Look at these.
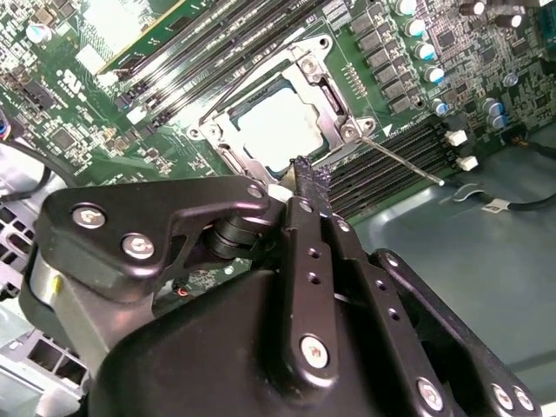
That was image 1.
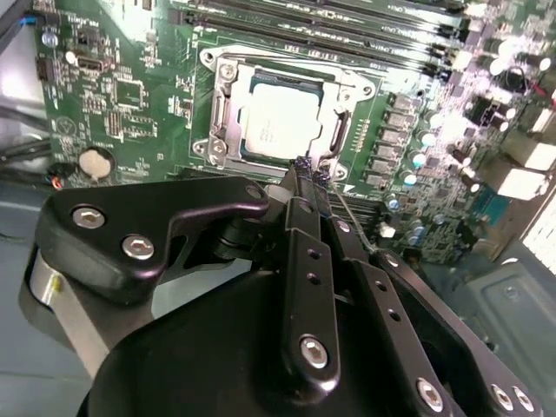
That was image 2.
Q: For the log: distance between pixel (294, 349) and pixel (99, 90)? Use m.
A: 0.204m
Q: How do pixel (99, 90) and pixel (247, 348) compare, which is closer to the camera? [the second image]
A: pixel (247, 348)
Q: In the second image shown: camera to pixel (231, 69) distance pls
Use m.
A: 0.192m
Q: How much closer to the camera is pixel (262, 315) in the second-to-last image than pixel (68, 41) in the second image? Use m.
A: 0.115m
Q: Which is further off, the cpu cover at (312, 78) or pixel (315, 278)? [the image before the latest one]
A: the cpu cover at (312, 78)
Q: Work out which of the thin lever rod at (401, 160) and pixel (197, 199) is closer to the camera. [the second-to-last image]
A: pixel (197, 199)
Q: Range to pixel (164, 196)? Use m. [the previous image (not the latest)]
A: 0.088m
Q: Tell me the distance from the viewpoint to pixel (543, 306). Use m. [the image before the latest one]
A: 0.143m
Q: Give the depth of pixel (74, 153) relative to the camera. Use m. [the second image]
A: 0.225m
